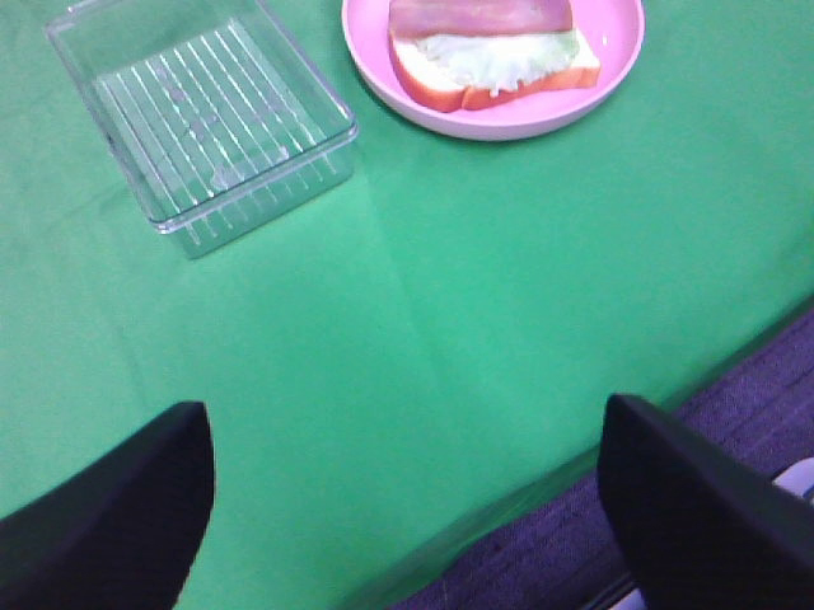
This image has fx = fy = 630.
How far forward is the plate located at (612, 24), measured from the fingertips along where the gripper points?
~38.3cm
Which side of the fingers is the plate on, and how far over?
right: 15.4cm
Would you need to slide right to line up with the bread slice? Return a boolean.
true
